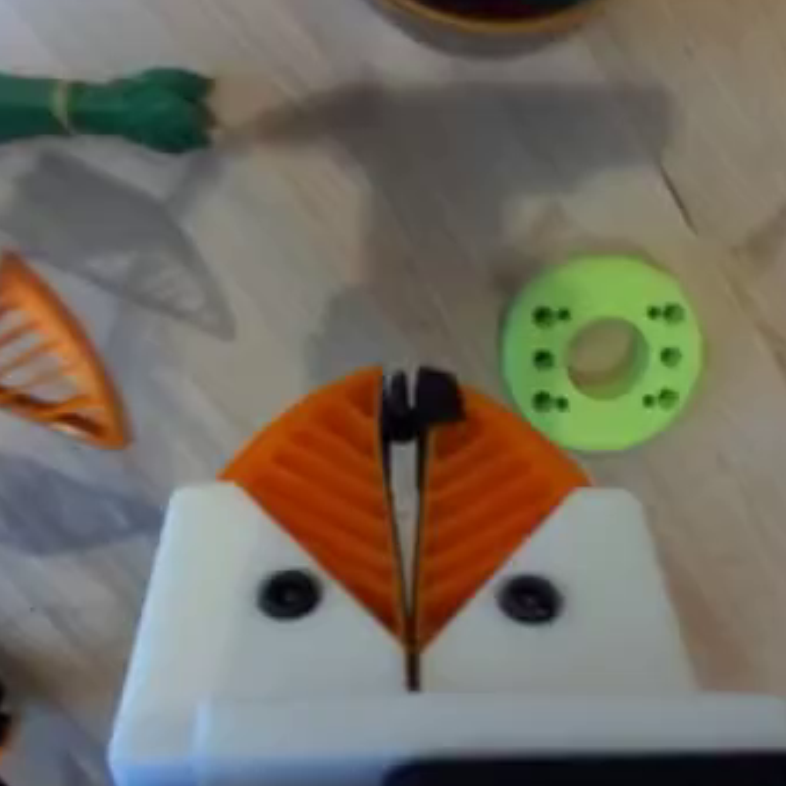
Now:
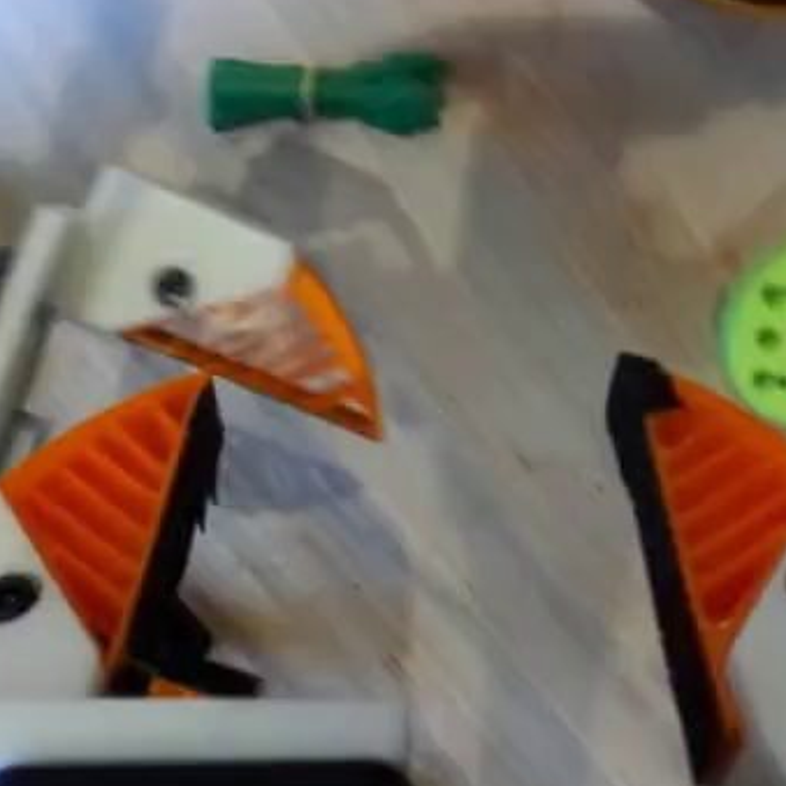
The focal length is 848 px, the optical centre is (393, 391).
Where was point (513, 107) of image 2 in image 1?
[285, 130]
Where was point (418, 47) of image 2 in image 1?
[177, 65]
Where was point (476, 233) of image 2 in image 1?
[253, 255]
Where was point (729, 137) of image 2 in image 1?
[494, 165]
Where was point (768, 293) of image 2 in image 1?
[539, 315]
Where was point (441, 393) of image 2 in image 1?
[225, 419]
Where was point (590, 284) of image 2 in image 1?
[369, 306]
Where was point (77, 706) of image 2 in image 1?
on the gripper
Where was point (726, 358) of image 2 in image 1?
[507, 378]
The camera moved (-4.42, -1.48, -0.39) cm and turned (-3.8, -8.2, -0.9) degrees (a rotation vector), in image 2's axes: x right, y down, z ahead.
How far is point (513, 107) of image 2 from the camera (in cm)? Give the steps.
Same point in image 1: (285, 130)
Lens distortion: small
Corrected for the turn = (285, 130) rotated by (3.8, 8.2, 0.9) degrees = (411, 69)
Parallax in x = 411 - 513 = -102 px
Pixels from centre = 411 - 393 = 18 px
Depth = (focal length * move right - pixels from centre * move ahead) / parallax = (848 * (-4.42) - 18 * (-0.39)) / (-102) = (-3748.16 - (-7.02)) / (-102) = -3741.14 / (-102) = 36.7 cm
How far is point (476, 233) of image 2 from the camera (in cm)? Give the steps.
Same point in image 1: (253, 255)
Lens distortion: small
Corrected for the turn = (253, 255) rotated by (3.8, 8.2, 0.9) degrees = (377, 197)
Parallax in x = 377 - 476 = -99 px
Pixels from centre = 377 - 393 = -16 px
Depth = (focal length * move right - pixels from centre * move ahead) / parallax = (848 * (-4.42) - (-16) * (-0.39)) / (-99) = (-3748.16 - 6.24) / (-99) = -3754.4 / (-99) = 37.9 cm
